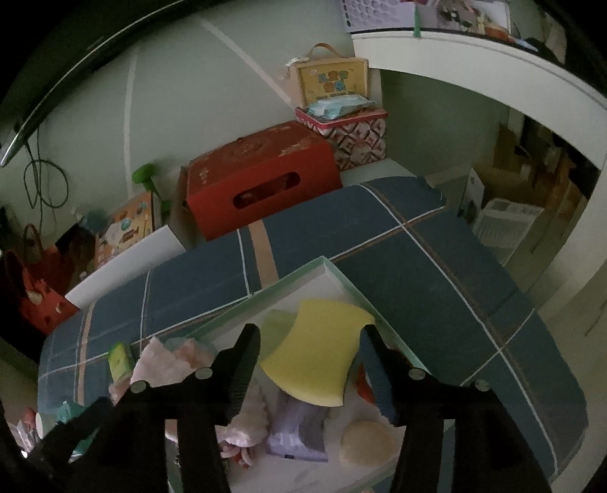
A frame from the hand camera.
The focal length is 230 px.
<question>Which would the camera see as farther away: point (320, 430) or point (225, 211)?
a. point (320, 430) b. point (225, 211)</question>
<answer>b.</answer>
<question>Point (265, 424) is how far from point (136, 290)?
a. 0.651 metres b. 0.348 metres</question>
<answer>b.</answer>
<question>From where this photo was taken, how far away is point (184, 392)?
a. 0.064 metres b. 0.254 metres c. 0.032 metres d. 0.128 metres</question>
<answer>a.</answer>
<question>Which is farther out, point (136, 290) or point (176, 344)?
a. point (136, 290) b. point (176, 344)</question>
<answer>a.</answer>
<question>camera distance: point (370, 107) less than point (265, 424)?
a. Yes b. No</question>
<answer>b.</answer>
